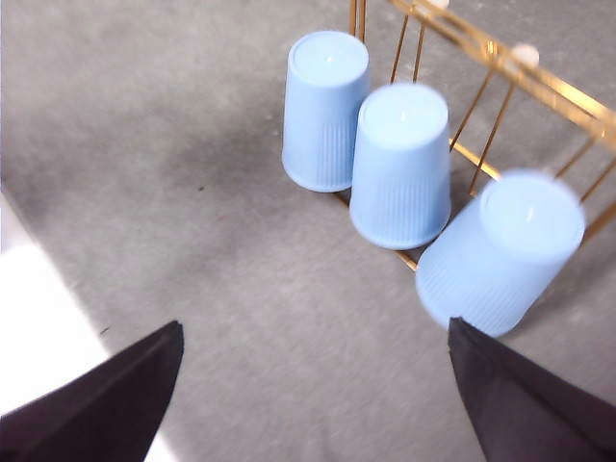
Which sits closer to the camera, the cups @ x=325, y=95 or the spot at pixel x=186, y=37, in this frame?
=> The closer one is the cups @ x=325, y=95.
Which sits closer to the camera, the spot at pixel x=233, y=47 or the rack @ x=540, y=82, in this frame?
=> The closer one is the rack @ x=540, y=82.
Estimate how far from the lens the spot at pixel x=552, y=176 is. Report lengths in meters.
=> Depth: 0.413 meters.
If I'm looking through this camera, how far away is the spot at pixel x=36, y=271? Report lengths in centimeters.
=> Roughly 40.9 centimeters from the viewpoint.
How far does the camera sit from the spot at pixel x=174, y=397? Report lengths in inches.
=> Estimated at 13.7 inches.
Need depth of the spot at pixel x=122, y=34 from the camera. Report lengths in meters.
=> Its depth is about 0.552 meters.
